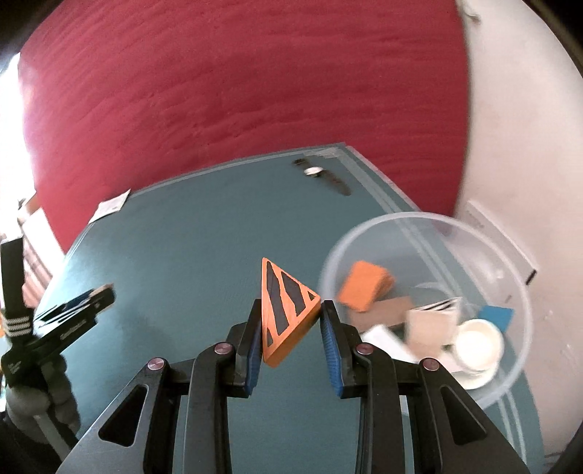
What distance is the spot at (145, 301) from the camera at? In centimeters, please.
approx. 24.1 centimeters
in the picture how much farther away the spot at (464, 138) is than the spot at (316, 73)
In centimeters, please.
approx. 12.1 centimeters
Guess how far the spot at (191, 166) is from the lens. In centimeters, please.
approx. 55.4 centimeters
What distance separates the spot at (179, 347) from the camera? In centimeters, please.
approx. 19.3 centimeters
